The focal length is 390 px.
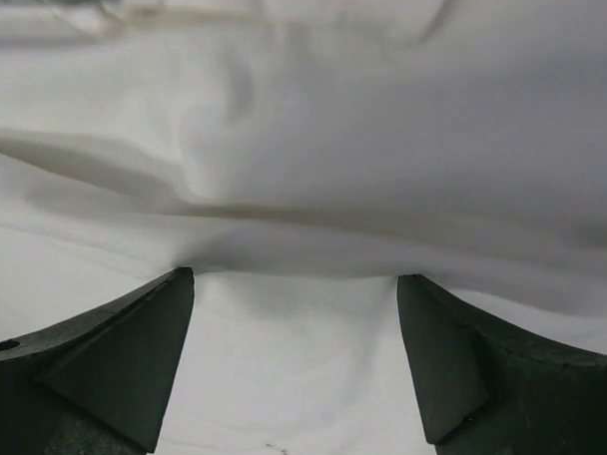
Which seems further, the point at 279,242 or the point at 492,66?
the point at 279,242

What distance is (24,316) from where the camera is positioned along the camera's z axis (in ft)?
0.792

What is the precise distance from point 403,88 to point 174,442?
28.5cm

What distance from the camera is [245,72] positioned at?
0.124 m

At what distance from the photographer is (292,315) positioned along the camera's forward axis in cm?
17.9

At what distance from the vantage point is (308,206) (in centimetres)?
14.3

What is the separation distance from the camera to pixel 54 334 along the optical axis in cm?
8.4

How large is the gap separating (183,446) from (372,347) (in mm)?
191

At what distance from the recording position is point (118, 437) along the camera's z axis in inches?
3.61

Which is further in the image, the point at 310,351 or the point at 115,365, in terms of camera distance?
the point at 310,351

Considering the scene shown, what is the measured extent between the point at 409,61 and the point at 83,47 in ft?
0.358

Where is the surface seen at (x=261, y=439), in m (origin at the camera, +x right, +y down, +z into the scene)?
(-0.026, 0.132, 0.244)

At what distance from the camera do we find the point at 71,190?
0.544ft

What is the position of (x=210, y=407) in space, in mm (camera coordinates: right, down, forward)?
(-57, 109, 237)

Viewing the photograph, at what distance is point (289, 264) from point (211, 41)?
86 millimetres

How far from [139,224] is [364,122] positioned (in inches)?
3.96

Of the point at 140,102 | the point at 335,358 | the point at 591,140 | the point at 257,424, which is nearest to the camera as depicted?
the point at 591,140

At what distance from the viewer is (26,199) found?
16.8 centimetres

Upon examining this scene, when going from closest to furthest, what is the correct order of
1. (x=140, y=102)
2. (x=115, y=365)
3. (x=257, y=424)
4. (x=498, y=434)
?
(x=498, y=434)
(x=115, y=365)
(x=140, y=102)
(x=257, y=424)

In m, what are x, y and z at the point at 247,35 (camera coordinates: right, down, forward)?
(-0.017, -0.059, 0.119)

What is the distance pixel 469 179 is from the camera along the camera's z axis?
0.416ft

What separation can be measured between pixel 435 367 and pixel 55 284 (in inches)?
7.85
